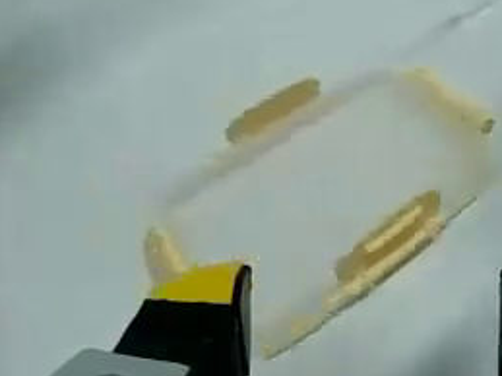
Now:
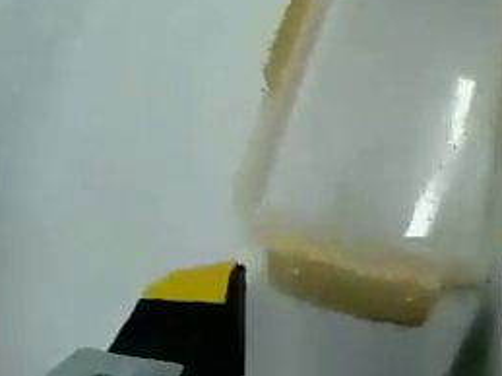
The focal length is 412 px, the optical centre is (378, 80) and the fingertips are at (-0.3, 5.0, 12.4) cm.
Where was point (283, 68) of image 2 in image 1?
[248, 135]
